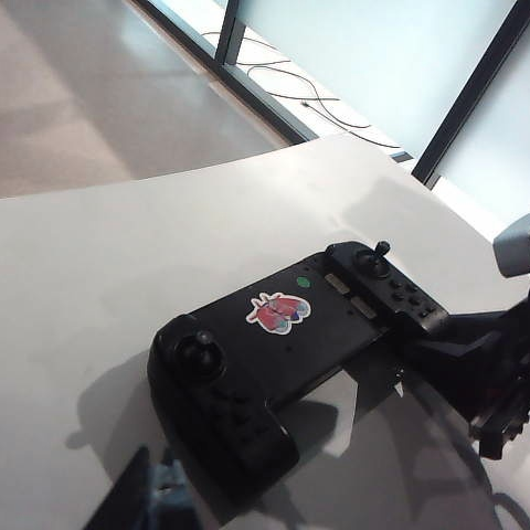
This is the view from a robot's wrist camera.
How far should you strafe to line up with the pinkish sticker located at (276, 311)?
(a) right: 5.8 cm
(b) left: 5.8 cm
a
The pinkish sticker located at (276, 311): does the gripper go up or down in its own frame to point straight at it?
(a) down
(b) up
a
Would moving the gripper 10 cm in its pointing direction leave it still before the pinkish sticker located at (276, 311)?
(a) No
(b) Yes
b
